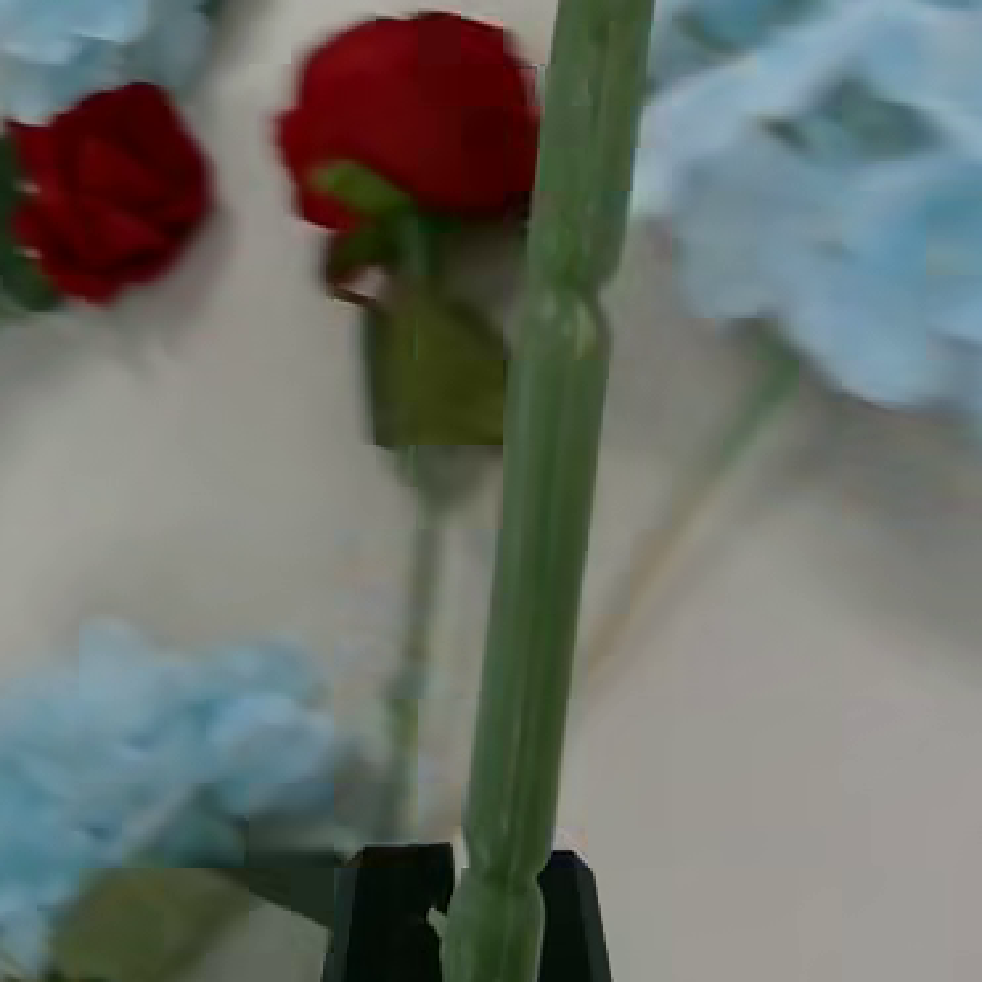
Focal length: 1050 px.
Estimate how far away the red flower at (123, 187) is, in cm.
41.2
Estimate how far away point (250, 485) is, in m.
0.371
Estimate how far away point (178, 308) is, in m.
0.426
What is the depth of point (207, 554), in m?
0.373
